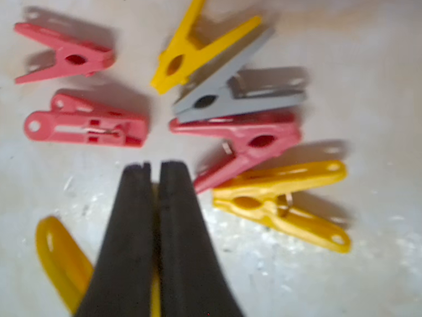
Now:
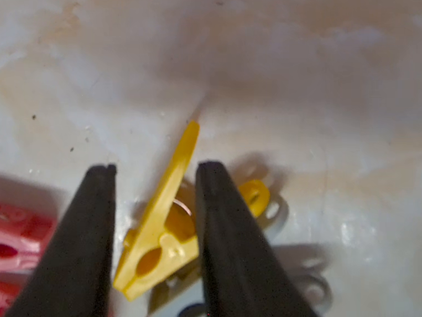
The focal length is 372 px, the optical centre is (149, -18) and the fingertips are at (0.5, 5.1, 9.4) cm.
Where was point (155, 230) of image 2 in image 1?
[179, 42]
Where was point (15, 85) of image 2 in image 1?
out of view
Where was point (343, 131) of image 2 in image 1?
out of view
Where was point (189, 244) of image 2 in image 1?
[203, 51]
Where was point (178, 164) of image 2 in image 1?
[198, 0]
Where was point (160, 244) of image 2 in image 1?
[183, 52]
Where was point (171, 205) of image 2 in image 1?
[192, 26]
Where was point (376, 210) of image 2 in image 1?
[346, 40]
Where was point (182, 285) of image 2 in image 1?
[198, 81]
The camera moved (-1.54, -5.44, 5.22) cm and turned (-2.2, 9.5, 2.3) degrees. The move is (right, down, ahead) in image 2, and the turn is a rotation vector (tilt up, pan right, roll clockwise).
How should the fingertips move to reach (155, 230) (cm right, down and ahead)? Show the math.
Same point in image 1: (179, 42)
Lens distortion: small
Without the rotation = (179, 42) rotated by (2.2, -9.5, -2.3) degrees = (119, 27)
Shift in y = 27 - 230 = -203 px
Pixels from centre = 27 - (-18) = 45 px
Depth = (focal length * move down - pixels from centre * move ahead) / shift = (372 * (-5.44) - 45 * 5.22) / (-203) = (-2023.68 - 234.9) / (-203) = -2258.58 / (-203) = 11.1 cm
Right of the camera ≈ 0.2 cm
Down from the camera ≈ 6.9 cm
From the fingertips = (right, down, depth) - fingertips = (0.2, 6.9, 11.1) - (0.5, 5.1, 9.4) = (-0.3, 1.8, 1.7) cm
Between the fingers? no
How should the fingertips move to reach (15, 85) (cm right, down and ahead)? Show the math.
Same point in image 1: out of view, so can't triangulate
Estimated depth ≈ 13.6 cm
Right of the camera ≈ -4.9 cm
Down from the camera ≈ 3.5 cm
From the fingertips = (right, down, depth) - fingertips = (-4.9, 3.5, 13.6) - (0.5, 5.1, 9.4) = (-5.4, -1.6, 4.2) cm
Between the fingers? no
